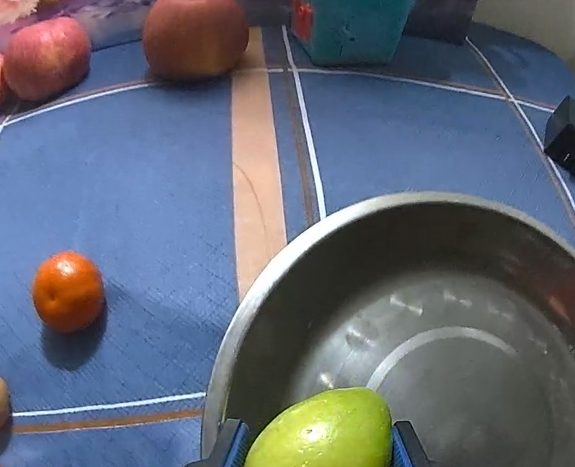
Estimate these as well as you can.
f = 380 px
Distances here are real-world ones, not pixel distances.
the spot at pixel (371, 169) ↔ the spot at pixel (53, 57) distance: 252 millimetres
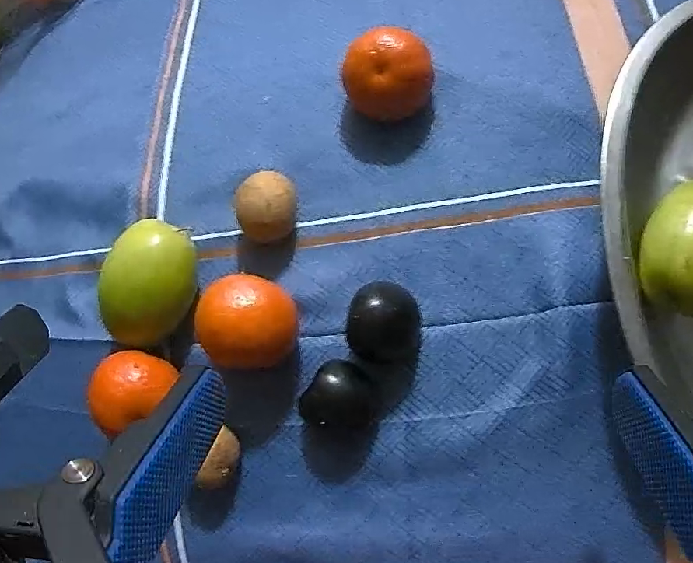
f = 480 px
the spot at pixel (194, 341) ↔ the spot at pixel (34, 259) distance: 119 millimetres
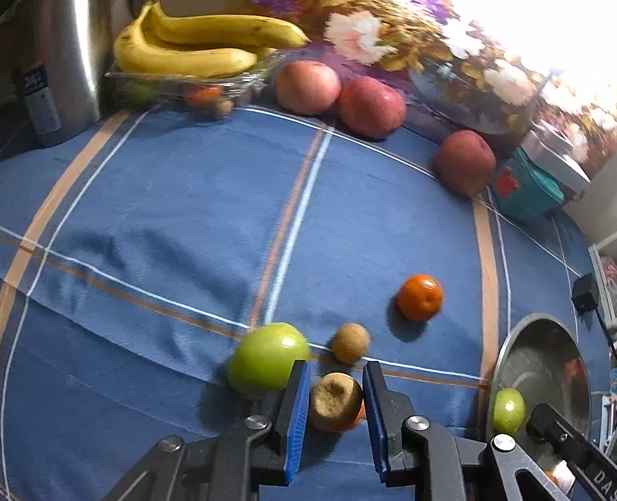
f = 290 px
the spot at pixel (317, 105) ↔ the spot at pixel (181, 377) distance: 289 millimetres
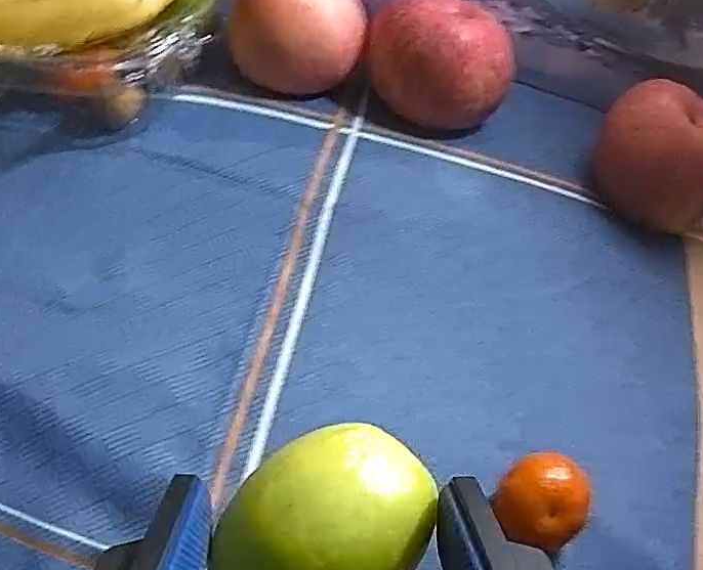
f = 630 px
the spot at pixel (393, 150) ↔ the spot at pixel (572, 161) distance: 107 millimetres
